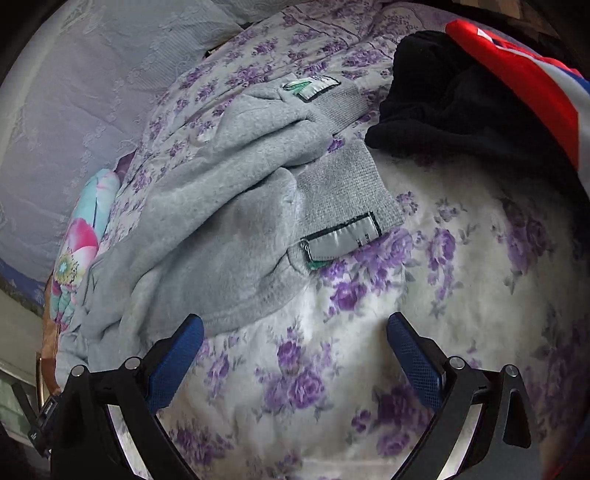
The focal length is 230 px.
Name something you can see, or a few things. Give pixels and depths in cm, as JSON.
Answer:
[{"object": "black garment", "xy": [454, 100], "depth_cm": 9.3}, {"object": "grey label", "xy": [343, 236], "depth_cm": 12.3}, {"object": "bedcover", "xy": [461, 277], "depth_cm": 9.2}, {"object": "pants", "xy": [229, 222], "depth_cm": 16.6}]

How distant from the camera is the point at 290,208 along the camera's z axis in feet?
0.445

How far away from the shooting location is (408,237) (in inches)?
4.59

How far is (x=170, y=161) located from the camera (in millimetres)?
408

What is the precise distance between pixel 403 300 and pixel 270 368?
0.279 ft

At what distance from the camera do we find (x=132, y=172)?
485mm

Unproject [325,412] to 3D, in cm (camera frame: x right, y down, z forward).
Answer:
(1.5, 8.5, 9.6)

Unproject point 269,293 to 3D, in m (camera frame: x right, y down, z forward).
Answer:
(-0.018, 0.027, 0.143)

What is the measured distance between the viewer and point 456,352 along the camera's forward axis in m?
0.079

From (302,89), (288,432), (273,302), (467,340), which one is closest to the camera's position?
(467,340)

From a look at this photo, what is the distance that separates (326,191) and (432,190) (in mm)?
68

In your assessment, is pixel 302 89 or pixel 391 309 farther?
pixel 302 89

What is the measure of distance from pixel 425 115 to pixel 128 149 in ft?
2.580

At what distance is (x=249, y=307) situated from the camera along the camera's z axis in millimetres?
146

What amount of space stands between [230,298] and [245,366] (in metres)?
0.047

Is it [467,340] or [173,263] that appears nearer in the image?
[467,340]

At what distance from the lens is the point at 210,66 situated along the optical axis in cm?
36.1

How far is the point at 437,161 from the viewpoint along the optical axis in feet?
0.404
